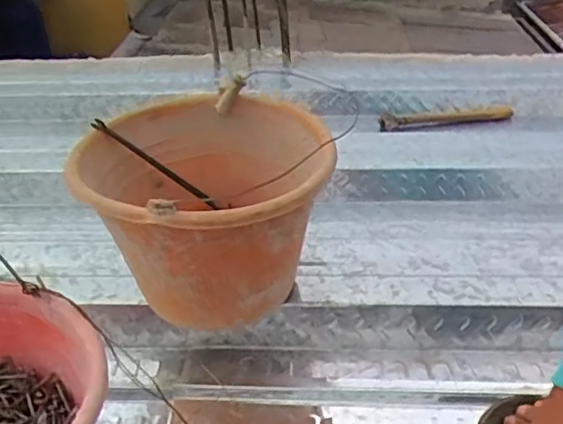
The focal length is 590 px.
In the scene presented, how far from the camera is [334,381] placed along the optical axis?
0.68m

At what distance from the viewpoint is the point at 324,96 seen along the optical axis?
1.27 m

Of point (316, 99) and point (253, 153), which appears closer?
point (253, 153)

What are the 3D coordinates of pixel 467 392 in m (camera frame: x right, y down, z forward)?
(0.208, 0.202, 0.666)

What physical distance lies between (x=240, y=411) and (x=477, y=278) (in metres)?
0.34

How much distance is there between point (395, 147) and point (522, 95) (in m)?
0.41

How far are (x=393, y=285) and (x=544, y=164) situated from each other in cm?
42.7

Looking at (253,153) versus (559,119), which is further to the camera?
(559,119)

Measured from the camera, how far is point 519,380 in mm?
675

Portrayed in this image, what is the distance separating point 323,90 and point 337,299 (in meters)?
0.68

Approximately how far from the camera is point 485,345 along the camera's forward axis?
28.03 inches

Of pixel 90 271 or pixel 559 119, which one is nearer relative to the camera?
pixel 90 271

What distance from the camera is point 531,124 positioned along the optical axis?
47.97 inches

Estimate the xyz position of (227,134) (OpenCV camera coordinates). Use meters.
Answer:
(-0.069, -0.099, 0.752)

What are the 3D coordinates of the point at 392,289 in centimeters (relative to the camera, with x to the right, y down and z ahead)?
(13.9, 9.7, 73.7)

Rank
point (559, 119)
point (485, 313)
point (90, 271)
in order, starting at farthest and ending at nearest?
point (559, 119), point (90, 271), point (485, 313)

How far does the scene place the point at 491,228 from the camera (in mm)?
911

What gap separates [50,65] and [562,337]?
5.266ft

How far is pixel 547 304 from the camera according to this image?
0.71 metres

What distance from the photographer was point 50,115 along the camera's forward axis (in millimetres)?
1394

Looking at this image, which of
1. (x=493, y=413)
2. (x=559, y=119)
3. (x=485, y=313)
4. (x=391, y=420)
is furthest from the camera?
(x=559, y=119)

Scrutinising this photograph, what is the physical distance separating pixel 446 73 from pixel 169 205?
3.169ft

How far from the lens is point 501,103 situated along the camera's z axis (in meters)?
1.27
